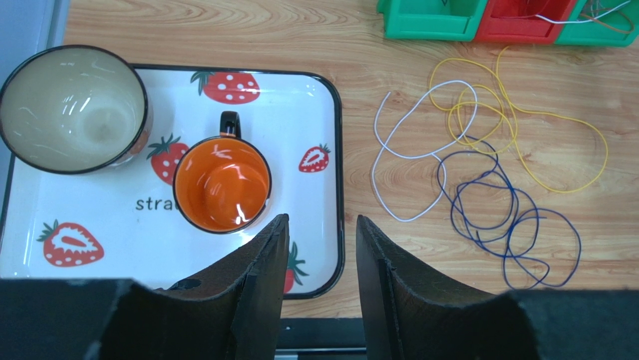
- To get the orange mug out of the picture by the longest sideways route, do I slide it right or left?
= right
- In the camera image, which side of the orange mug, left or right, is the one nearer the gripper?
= right
